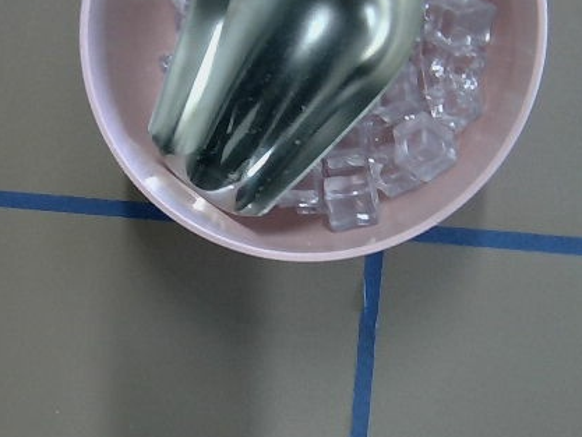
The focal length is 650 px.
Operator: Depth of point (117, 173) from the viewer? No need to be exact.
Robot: approximately 15 in
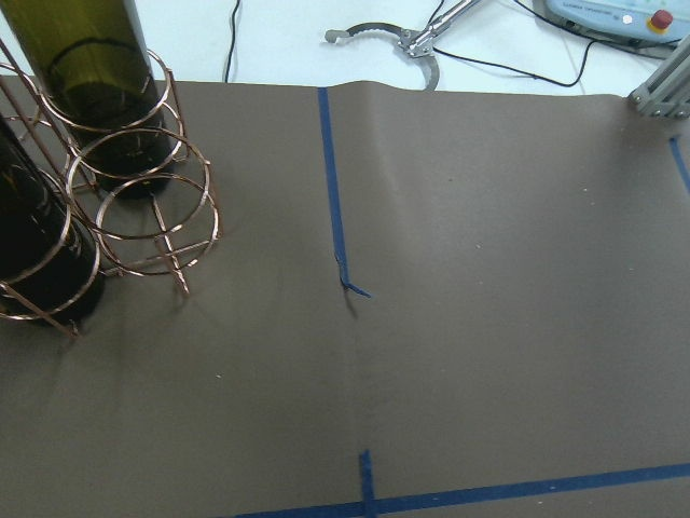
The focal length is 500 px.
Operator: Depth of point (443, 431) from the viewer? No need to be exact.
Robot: approximately 16 in
